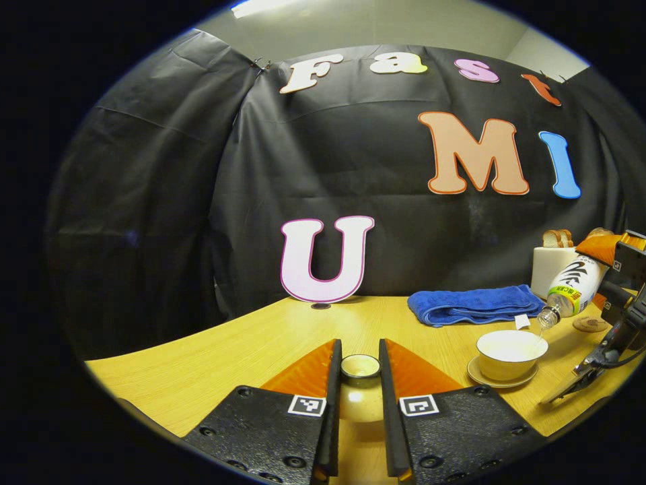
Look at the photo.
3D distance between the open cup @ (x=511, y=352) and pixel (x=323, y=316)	0.41 metres.
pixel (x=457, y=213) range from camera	0.54 metres.
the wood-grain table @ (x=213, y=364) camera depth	0.23 metres.
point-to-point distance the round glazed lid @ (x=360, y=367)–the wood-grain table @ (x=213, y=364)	0.24 metres.
